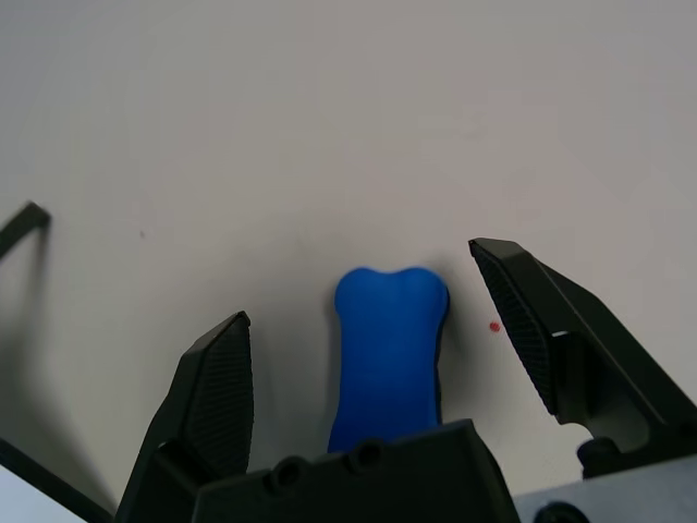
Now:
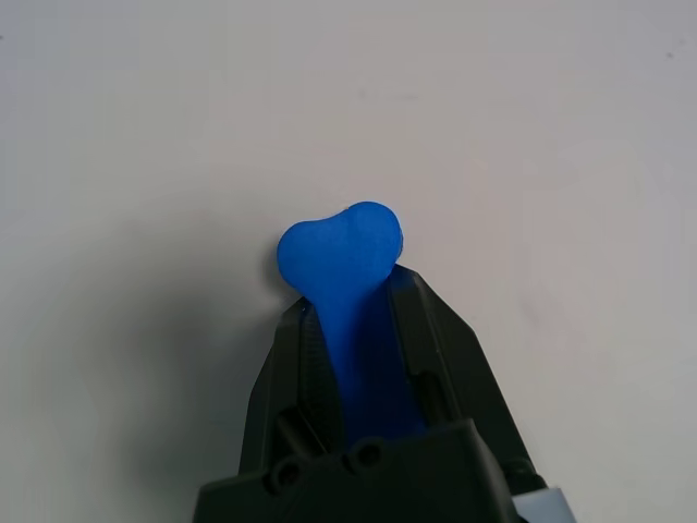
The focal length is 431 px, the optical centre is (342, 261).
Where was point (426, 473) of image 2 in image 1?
on the gripper
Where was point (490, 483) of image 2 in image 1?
on the gripper
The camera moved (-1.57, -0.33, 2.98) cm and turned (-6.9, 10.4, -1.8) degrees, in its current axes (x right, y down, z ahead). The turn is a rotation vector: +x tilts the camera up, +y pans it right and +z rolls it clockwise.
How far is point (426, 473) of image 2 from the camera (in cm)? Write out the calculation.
Match in image 1: it moves with the camera, so can't triangulate
Depth ≈ 6.0 cm
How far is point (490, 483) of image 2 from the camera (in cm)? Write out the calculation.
Match in image 1: it moves with the camera, so can't triangulate
Depth ≈ 5.7 cm
